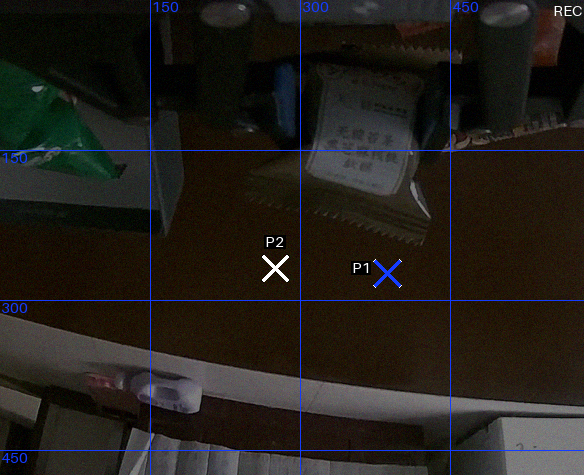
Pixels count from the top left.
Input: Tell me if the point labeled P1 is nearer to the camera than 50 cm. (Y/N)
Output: Y
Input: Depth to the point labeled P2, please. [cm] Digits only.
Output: 36
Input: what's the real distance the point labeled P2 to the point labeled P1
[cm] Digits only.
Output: 8
